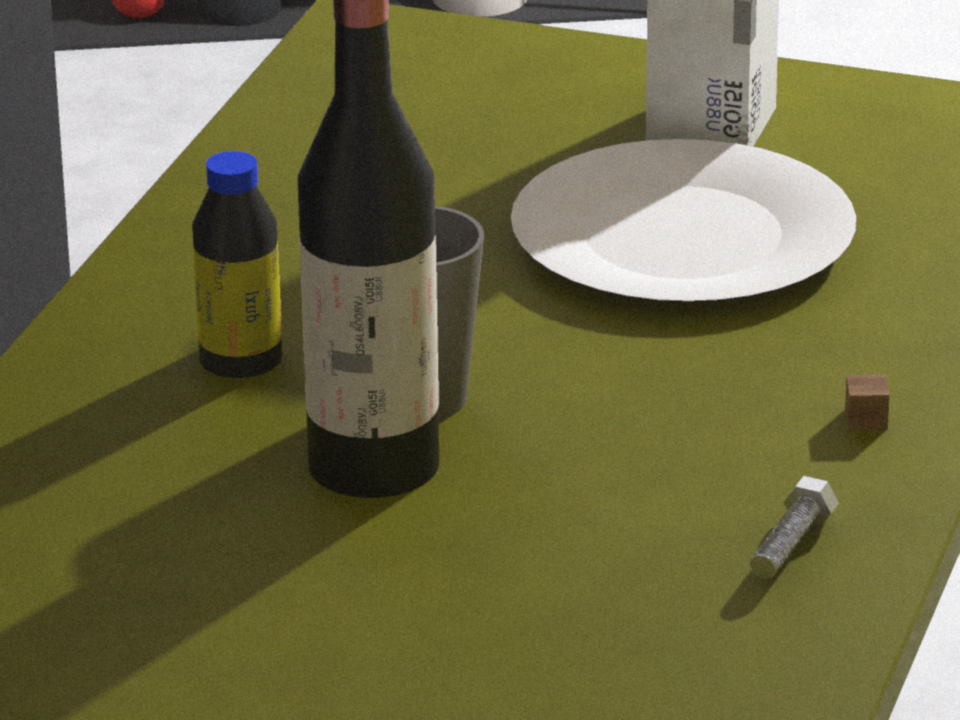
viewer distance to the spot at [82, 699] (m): 2.05
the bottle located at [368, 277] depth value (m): 2.15
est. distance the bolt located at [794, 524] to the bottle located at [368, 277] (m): 0.27
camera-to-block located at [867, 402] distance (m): 2.27
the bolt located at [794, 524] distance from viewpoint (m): 2.16
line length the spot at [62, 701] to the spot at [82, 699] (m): 0.01
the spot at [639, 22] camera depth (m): 4.26
